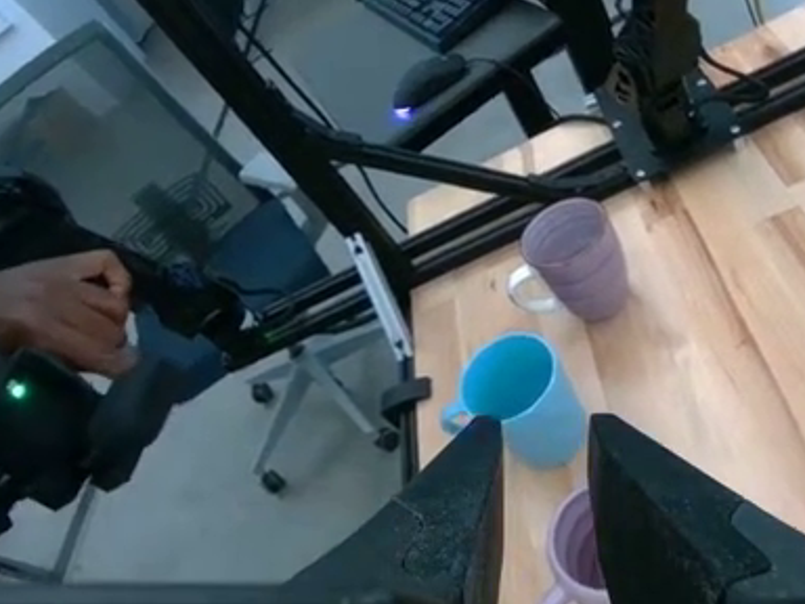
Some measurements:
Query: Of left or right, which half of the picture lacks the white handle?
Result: left
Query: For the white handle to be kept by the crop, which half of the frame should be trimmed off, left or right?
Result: left
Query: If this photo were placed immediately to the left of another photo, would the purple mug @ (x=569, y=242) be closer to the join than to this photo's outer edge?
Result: yes
